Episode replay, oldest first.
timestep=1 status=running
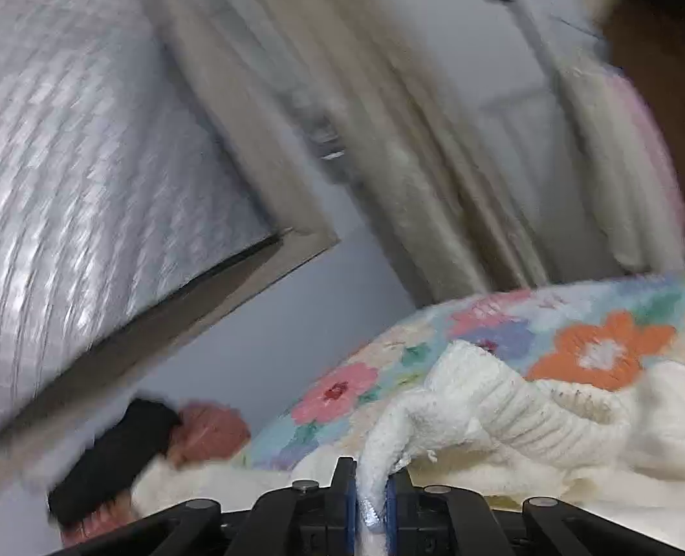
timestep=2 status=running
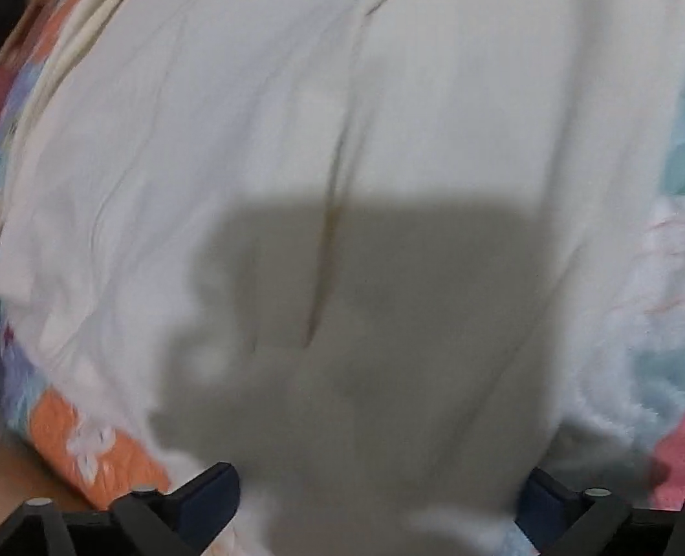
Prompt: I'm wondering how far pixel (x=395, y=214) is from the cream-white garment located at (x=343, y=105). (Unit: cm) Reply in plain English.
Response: roughly 5.0 centimetres

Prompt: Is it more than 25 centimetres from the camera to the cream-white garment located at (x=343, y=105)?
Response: No

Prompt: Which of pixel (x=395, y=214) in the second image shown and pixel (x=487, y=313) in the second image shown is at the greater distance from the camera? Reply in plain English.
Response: Farther: pixel (x=395, y=214) in the second image shown

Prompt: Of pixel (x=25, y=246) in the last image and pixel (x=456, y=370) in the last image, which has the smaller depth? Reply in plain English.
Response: Pixel (x=456, y=370) in the last image is nearer the lens.

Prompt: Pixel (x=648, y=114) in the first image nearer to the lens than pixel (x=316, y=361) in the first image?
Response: Yes

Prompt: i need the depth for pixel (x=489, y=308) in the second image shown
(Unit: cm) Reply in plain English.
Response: Close to 13.7 centimetres.

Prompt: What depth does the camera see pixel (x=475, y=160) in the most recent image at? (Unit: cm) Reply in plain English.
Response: The depth is 14.7 centimetres.

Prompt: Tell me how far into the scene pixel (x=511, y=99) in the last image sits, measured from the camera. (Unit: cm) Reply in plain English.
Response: Roughly 14.3 centimetres from the viewpoint.

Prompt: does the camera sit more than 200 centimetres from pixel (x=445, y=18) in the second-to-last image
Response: No

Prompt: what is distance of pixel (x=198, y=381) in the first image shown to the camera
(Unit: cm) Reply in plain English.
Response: It's about 111.4 centimetres away.

